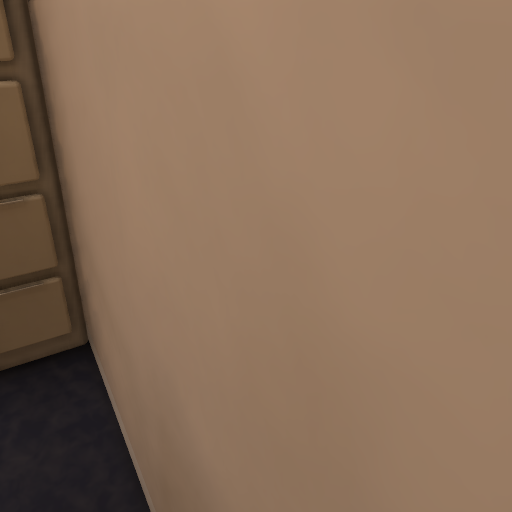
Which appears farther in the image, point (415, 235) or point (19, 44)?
point (19, 44)

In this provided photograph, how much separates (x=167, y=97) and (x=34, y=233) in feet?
2.707

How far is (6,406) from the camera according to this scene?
1193mm

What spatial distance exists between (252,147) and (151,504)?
3.202ft

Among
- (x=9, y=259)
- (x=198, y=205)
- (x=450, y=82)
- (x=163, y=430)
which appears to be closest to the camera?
(x=450, y=82)

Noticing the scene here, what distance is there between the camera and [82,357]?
1.328m

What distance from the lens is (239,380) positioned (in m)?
0.340

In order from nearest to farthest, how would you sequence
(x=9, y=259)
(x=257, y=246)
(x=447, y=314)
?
(x=447, y=314), (x=257, y=246), (x=9, y=259)

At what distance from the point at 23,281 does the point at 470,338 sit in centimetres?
114.9

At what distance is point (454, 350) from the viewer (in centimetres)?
15.4

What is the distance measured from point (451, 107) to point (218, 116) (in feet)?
0.513

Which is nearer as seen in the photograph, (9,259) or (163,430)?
(163,430)

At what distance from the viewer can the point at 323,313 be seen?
21.9 cm

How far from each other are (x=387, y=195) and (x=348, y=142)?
2.6 cm

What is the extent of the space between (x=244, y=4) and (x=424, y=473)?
0.693ft

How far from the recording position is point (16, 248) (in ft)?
3.401

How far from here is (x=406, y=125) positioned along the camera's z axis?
14.9 centimetres

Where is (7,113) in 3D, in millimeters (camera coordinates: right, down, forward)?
(-449, -258, 860)

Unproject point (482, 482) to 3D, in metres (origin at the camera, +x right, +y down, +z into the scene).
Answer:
(0.075, 0.075, 0.157)

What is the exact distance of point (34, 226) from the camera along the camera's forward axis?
3.363 feet

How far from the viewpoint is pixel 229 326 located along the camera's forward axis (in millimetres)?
331

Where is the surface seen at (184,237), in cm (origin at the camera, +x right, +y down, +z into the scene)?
(-5.6, -1.4, 37.0)

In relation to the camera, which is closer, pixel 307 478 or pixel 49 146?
pixel 307 478
